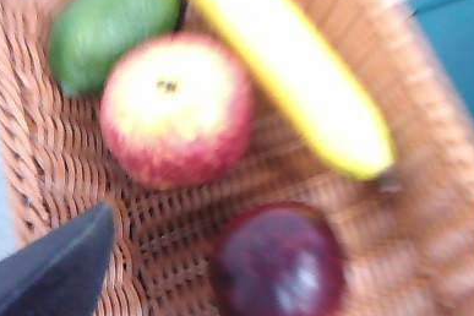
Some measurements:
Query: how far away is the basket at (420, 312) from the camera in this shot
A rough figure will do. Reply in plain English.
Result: 11 inches, roughly.
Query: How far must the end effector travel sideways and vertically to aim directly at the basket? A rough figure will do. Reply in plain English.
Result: Needs 2 inches right and 5 inches down to point at the basket.
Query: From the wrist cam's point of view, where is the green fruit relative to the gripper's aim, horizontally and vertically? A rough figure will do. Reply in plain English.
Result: 3 inches left and 0 inches up in the end effector's frame.
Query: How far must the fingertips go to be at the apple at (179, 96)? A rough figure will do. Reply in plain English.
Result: That's about 5 inches.
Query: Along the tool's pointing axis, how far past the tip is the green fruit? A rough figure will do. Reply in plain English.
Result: Approximately 7 inches.
